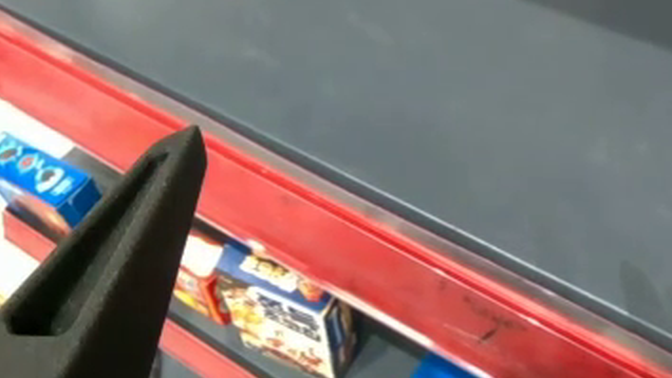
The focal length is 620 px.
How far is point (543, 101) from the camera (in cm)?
29.5
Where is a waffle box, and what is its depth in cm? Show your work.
Location: (295, 321)
Endpoints: (219, 283), (354, 351)
Apparent size = √((354 − 219)² + (351 − 283)²) = 151 px
True size ≈ 14.5 cm
Depth = focal length × true size / apparent size = 620 × 14.5 / 151 = 59.5 cm
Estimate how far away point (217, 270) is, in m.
0.563
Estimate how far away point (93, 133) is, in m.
0.338
